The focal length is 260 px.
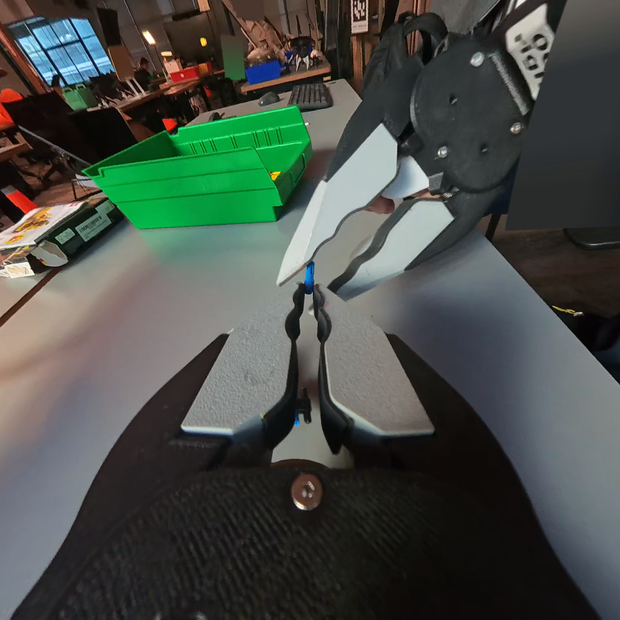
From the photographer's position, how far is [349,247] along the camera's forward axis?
0.307m

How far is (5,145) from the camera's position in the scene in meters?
3.683

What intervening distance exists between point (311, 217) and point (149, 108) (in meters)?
4.104

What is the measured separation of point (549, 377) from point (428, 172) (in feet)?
0.496

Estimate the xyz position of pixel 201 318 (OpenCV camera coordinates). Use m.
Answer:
(-0.112, 0.009, 0.267)

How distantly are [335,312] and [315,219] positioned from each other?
0.212 feet

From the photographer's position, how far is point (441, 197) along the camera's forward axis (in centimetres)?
15.3

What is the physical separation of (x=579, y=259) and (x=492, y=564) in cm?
172.2

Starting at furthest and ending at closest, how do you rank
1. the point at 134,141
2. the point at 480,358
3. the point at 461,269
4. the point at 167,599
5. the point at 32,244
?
the point at 134,141 > the point at 32,244 > the point at 461,269 > the point at 480,358 > the point at 167,599

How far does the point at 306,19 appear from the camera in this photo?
497.7cm

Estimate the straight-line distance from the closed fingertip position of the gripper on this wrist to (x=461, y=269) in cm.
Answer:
17.6

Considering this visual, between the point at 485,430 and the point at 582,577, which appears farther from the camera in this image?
the point at 582,577

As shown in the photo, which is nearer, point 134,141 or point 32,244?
point 32,244

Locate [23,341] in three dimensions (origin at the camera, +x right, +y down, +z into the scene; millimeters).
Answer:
(-325, 36, 294)

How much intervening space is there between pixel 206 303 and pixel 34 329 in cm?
21.5

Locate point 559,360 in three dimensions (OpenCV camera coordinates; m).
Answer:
(0.167, 0.034, 0.175)

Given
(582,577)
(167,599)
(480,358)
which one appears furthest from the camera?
(480,358)

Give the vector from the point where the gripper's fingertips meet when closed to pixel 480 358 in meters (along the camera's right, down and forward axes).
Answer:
(0.122, 0.050, 0.033)

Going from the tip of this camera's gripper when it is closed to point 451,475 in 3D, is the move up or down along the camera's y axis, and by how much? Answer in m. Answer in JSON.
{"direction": "down", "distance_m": 0.051}

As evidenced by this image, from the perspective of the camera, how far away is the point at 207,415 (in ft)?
0.222

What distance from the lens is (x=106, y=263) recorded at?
38.9 centimetres

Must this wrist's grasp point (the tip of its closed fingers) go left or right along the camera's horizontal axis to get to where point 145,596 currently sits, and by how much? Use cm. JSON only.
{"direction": "left", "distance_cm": 2.4}

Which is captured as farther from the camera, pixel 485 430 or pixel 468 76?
pixel 468 76

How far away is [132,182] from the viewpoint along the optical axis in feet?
1.244

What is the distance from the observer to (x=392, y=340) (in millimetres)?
93

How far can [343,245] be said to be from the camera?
311 mm

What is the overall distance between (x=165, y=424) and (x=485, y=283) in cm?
26.1
